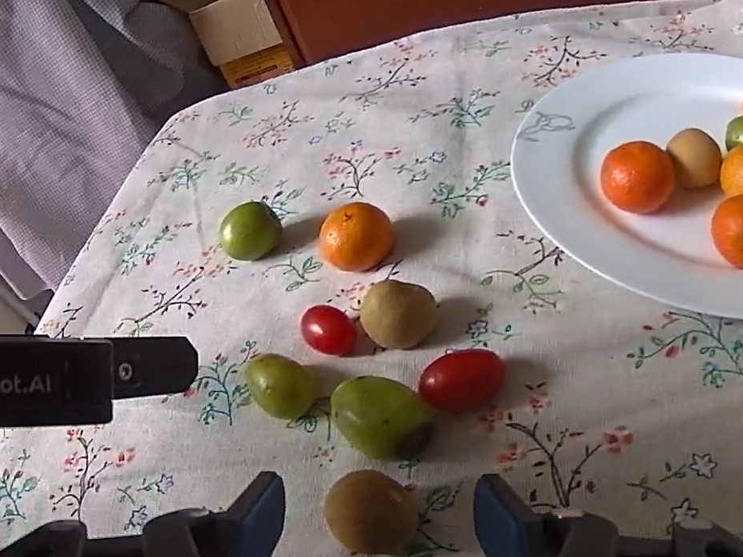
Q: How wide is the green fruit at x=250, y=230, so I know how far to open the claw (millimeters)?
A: 33
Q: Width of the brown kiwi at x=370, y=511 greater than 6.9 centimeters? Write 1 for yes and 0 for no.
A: 0
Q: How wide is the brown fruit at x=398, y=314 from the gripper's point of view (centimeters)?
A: 3.1
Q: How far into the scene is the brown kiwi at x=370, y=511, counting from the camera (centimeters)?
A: 17.0
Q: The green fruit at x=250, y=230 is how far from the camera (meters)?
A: 0.294
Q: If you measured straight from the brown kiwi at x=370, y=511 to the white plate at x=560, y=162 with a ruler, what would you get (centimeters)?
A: 18.8
